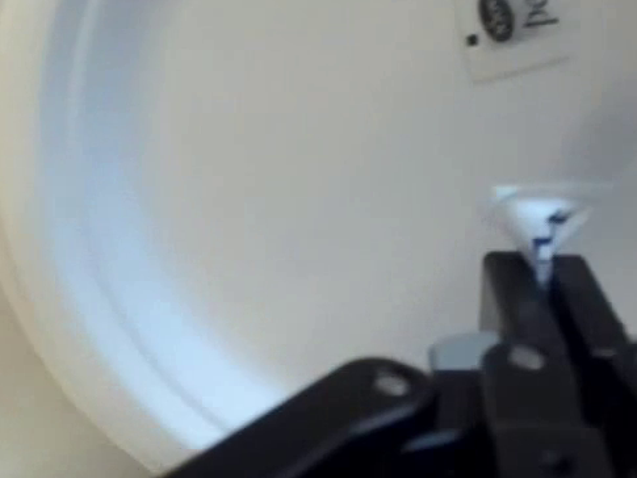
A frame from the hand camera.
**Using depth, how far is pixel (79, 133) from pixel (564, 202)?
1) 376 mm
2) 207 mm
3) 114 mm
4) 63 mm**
3

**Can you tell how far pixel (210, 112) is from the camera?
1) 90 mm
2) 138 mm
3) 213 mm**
3

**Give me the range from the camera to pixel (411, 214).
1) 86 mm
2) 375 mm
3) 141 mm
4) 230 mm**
4

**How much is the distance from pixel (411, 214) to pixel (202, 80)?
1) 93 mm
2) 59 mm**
2

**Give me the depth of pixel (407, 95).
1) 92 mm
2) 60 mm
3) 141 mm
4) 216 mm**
4

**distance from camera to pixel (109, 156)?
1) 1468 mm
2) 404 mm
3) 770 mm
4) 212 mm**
4

